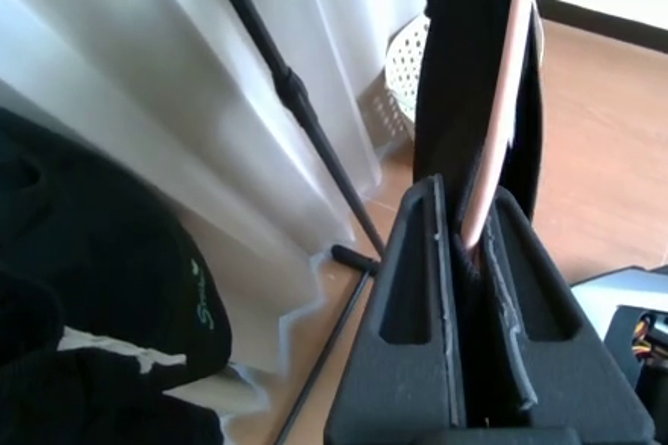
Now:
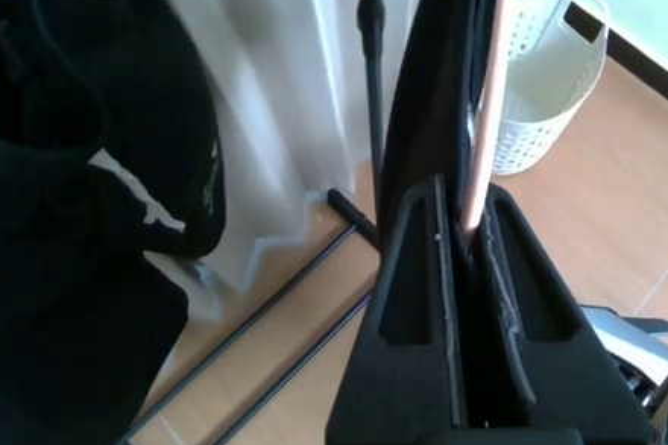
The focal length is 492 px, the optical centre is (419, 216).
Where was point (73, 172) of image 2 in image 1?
[46, 366]
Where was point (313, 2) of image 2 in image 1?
[240, 91]
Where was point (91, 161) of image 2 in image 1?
[60, 348]
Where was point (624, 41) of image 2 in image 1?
[562, 3]
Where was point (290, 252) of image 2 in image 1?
[316, 318]
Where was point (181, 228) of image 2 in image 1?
[182, 361]
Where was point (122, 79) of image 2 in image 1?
[72, 249]
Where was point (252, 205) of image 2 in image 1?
[261, 290]
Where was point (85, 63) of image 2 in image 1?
[30, 251]
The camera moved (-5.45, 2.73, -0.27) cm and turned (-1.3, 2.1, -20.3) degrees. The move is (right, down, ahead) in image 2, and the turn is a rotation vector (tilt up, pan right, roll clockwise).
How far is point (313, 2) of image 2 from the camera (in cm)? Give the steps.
Same point in image 1: (240, 91)
Lens distortion: small
Corrected for the turn = (240, 91) rotated by (1.3, -2.1, 20.3) degrees = (276, 19)
Disparity in x = 276 - 313 = -37 px
Pixels from centre = 276 - 419 = -143 px
Depth = (focal length × move right - pixels from centre × move ahead) / disparity = (492 × (-5.45) - (-143) × (-0.27)) / (-37) = (-2681.4 - 38.61) / (-37) = -2720.01 / (-37) = 73.5 cm
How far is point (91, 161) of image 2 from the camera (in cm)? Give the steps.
Same point in image 1: (60, 348)
Lens distortion: small
Corrected for the turn = (60, 348) rotated by (1.3, -2.1, 20.3) degrees = (10, 201)
Disparity in x = 10 - 91 = -81 px
Pixels from centre = 10 - 419 = -409 px
Depth = (focal length × move right - pixels from centre × move ahead) / disparity = (492 × (-5.45) - (-409) × (-0.27)) / (-81) = (-2681.4 - 110.43) / (-81) = -2791.83 / (-81) = 34.5 cm
